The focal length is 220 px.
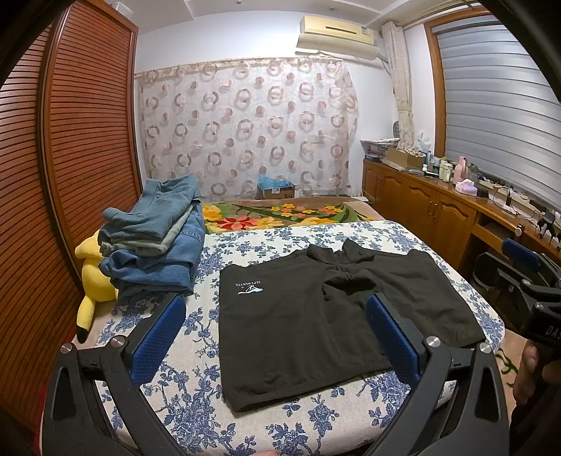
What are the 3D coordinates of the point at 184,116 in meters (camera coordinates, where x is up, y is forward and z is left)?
(1.176, 1.774, 0.897)

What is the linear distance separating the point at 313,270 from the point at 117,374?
345 millimetres

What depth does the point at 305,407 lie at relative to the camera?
0.165 meters

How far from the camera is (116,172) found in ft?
2.839

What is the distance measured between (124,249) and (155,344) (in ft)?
0.905

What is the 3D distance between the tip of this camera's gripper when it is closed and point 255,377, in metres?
0.135

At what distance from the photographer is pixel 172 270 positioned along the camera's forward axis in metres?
0.292

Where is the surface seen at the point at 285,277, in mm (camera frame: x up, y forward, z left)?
(-70, 355, -18)

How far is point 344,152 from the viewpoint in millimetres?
2007

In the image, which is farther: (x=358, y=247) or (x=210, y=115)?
(x=210, y=115)

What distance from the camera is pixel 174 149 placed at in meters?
1.909

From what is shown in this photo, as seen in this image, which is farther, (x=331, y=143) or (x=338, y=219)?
(x=331, y=143)

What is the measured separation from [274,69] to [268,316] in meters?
2.190

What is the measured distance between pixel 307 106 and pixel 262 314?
2084mm

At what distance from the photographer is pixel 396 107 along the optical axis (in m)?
1.807

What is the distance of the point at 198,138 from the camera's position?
6.201 ft

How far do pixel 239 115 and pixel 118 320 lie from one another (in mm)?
2035

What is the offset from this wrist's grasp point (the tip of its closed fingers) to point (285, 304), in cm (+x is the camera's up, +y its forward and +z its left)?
(-6.3, 16.5, -1.6)

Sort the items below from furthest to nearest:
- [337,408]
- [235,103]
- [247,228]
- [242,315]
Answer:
[235,103], [247,228], [242,315], [337,408]

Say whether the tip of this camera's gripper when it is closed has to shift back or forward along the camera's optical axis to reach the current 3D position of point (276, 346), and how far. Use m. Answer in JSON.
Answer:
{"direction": "forward", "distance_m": 0.101}

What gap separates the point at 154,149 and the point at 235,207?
1314 mm

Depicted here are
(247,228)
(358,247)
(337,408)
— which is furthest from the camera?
(247,228)

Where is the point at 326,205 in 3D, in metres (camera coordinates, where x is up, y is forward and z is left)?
(0.206, 1.430, -0.348)

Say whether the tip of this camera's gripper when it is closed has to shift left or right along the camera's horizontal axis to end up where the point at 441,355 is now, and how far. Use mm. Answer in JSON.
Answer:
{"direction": "right", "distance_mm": 60}

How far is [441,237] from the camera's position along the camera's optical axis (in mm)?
1133

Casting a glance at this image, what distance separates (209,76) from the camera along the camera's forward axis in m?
1.620

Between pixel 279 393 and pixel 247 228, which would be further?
pixel 247 228
